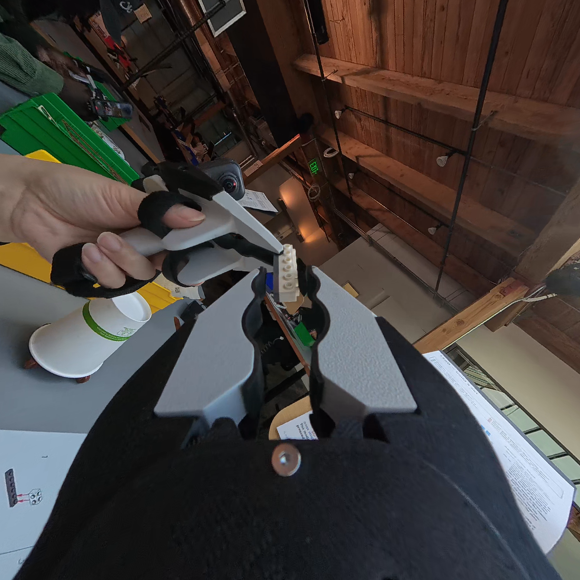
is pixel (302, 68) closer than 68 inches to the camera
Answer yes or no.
No

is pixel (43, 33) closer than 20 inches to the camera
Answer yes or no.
No

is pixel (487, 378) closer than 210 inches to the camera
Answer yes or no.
Yes

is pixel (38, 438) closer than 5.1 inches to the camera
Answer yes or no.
No

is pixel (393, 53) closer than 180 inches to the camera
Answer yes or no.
Yes

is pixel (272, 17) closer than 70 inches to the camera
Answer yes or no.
No

